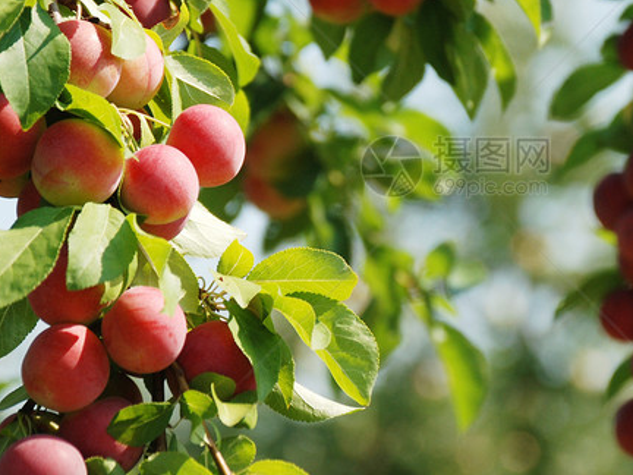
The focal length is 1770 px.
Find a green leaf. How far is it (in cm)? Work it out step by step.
Pixel: (32, 65)
Opposite edges: (27, 128), (38, 8)
Span in pixels = √((38 − 27)² + (128 − 8)²) = 121 px
Actual span ≈ 3.9 cm
Distance = focal length × actual span ÷ span in pixels = 1770 × 3.9 ÷ 121 = 57.0 cm
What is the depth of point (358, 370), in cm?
61.7
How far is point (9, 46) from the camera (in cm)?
57.3
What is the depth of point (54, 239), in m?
0.561
